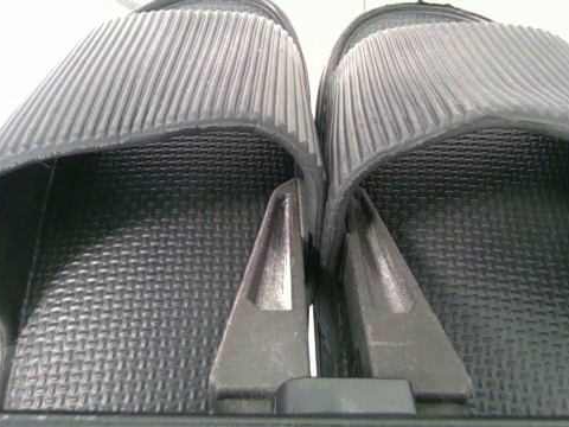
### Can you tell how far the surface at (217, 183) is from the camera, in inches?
About 5.1 inches.

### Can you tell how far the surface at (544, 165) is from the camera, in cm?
About 13.2 centimeters.

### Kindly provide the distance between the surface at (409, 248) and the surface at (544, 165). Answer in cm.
About 5.9 centimeters.

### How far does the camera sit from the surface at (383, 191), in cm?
About 13.0 centimeters.

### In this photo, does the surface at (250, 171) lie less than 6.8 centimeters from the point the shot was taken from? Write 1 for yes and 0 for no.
0

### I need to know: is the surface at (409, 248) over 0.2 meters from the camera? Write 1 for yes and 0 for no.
0

